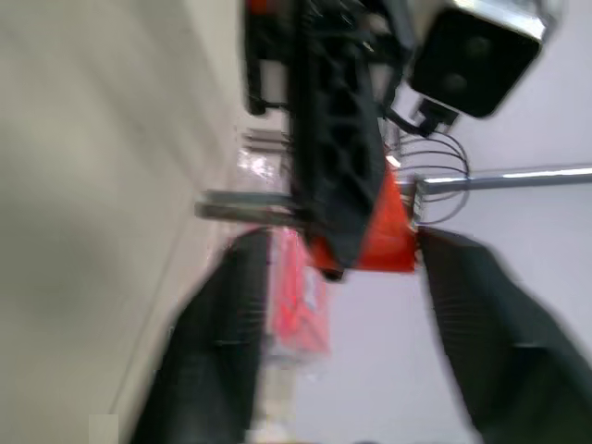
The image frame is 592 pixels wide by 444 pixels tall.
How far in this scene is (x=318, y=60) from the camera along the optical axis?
9.9 cm

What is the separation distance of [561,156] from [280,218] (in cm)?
91.1

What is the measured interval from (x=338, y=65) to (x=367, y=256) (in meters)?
0.053

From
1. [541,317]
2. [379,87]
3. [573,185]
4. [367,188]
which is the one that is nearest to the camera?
[541,317]

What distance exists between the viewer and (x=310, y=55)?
3.90 inches

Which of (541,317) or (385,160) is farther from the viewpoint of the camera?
(385,160)

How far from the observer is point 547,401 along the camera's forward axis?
6.0cm

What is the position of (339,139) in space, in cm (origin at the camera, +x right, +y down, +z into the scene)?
(1.2, -2.1, 9.3)

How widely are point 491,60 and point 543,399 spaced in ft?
0.402

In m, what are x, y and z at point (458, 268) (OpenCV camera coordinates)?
(0.036, 0.010, 0.078)

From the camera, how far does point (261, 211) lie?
109 mm

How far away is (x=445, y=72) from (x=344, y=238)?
9.6 cm

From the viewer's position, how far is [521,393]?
64 mm

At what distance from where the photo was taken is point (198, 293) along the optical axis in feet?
0.252

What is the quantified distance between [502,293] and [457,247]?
0.014 m

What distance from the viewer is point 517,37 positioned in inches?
5.02

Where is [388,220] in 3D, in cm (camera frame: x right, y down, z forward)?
(2.7, 0.0, 10.0)

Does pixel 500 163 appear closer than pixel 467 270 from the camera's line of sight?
No

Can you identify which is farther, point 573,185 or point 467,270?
point 573,185

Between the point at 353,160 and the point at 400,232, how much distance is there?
0.079 ft

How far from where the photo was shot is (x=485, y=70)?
0.140 meters

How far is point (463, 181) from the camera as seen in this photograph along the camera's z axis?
819 mm

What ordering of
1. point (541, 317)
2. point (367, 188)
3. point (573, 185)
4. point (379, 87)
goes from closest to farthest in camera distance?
1. point (541, 317)
2. point (367, 188)
3. point (379, 87)
4. point (573, 185)
